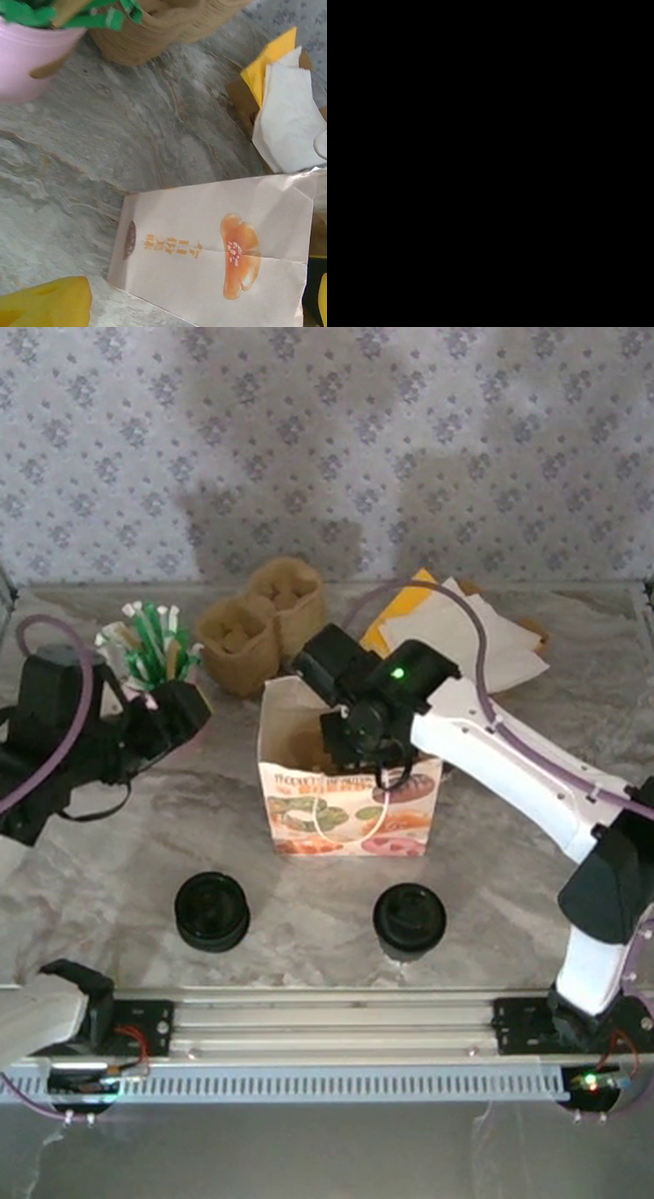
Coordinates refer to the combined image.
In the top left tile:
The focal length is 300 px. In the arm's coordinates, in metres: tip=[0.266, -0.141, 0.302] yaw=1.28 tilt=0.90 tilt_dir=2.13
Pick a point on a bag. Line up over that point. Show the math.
Bag: at (211, 256)
Going straight down, the gripper lands at: (31, 252)
Gap right in the image ≈ 0.086 m
Gap up in the image ≈ 0.002 m
Image right, in the arm's axes = (cos(yaw), sin(yaw)) = (cos(1.28), sin(1.28)) = (0.287, 0.958)
Image up, in the arm's axes = (-sin(yaw), cos(yaw)) = (-0.958, 0.287)
Move = gap right × image right + gap up × image up = 0.086 × (0.287, 0.958) + 0.002 × (-0.958, 0.287) = (0.023, 0.083) m
Goal = tip + move = (0.266, -0.141) + (0.023, 0.083) = (0.289, -0.058) m
Length of the move = √(0.023² + 0.083²) = 0.086 m
Lined up before the move (within 0.02 m)? 0.086 ≥ 0.02, so no
